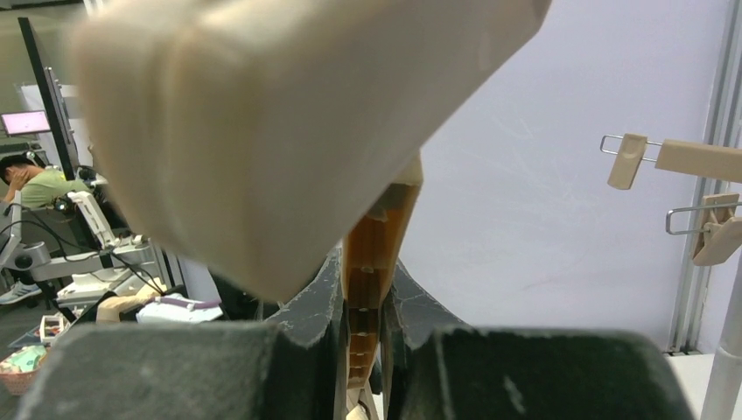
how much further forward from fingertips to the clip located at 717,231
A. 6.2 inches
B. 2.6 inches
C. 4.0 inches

B.

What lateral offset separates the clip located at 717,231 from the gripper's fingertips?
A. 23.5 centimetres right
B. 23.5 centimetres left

A.

